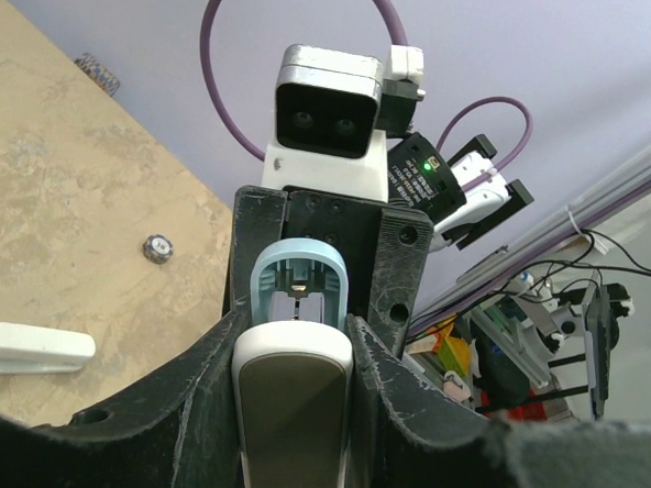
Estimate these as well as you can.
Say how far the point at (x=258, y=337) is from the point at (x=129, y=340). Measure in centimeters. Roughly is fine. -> 51
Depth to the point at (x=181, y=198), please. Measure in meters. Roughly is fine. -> 0.77
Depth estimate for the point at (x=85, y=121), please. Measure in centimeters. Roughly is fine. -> 71
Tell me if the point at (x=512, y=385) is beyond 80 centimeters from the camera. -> Yes.
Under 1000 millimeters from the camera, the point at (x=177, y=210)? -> Yes.
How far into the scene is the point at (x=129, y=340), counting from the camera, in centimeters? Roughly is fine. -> 56
